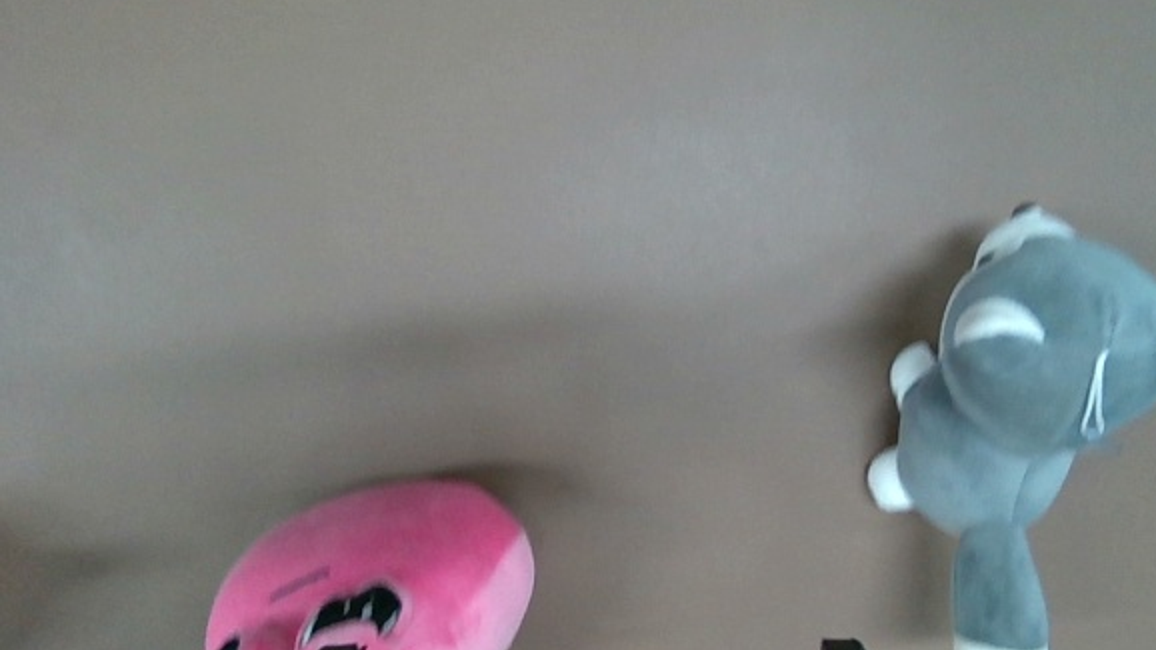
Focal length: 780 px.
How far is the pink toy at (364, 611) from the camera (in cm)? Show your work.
True size ≈ 16.6 cm
Opposite edges: (212, 610), (523, 614)
Apparent size = √((523 − 212)² + (614 − 610)²) = 311 px
Depth = focal length × true size / apparent size = 780 × 16.6 / 311 = 41.6 cm
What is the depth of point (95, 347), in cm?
49.6
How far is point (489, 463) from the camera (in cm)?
52.0
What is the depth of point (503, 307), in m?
0.50
